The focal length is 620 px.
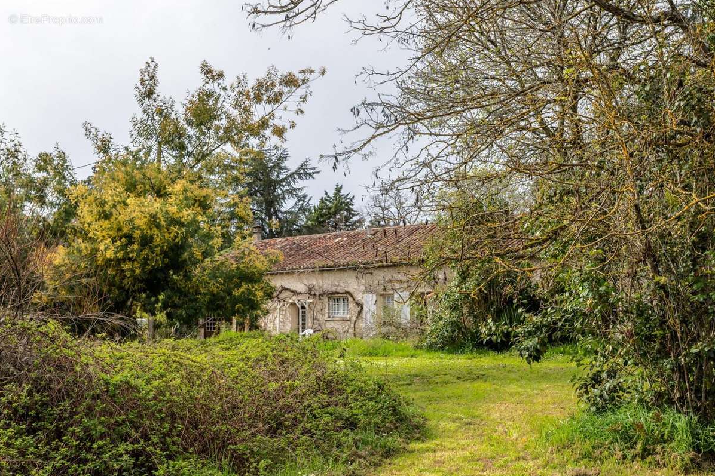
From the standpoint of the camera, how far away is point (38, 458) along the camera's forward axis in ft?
15.1

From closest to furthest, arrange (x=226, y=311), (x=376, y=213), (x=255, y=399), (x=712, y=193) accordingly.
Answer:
(x=712, y=193) < (x=255, y=399) < (x=376, y=213) < (x=226, y=311)

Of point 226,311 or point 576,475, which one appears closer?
point 576,475

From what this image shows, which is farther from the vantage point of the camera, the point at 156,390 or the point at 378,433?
the point at 378,433

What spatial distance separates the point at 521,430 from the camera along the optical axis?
7.32 meters

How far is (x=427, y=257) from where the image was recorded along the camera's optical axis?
7.95 meters

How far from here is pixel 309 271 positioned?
23.4 metres

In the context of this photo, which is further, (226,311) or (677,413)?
(226,311)

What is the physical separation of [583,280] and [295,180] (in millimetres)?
36274

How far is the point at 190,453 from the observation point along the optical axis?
5.46 meters

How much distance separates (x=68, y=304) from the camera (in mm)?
11266

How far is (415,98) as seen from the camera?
7347 mm

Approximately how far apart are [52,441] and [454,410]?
5.52 m

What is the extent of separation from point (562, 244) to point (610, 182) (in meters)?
1.09

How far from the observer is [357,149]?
21.3 feet

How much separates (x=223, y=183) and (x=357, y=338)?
21.4 feet

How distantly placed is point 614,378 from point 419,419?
2.47 meters

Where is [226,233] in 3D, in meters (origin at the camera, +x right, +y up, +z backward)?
(-3.11, 0.11, -14.66)

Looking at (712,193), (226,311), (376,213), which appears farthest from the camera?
(226,311)

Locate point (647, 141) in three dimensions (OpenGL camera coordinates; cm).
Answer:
(250, 83, -531)

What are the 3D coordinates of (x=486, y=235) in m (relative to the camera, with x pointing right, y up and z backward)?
(1.39, 0.03, -6.66)

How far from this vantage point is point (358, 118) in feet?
21.4

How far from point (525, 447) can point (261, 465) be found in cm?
283
